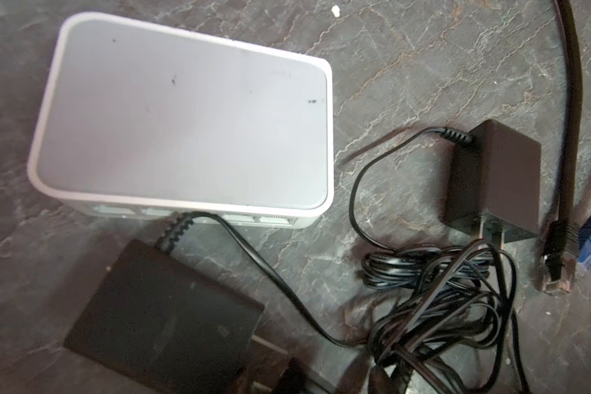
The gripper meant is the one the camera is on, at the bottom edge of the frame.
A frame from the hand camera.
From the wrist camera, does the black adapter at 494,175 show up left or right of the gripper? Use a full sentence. Aligning the TCP with the black adapter at 494,175 requires a shift to the right.
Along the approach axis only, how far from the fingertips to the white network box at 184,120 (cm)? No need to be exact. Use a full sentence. Along the gripper's pointing direction, the white network box at 184,120 lies ahead of the fingertips by 5 centimeters.
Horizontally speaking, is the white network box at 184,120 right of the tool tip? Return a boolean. False
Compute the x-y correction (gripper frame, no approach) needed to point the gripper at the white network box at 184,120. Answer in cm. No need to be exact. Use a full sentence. To center the white network box at 184,120 on the tool axis, the gripper moves 5 centimeters left and 7 centimeters up.
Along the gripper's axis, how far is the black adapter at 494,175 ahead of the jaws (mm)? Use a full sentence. Looking down the gripper's axis, the fingertips are behind the black adapter at 494,175 by 65 millimeters.
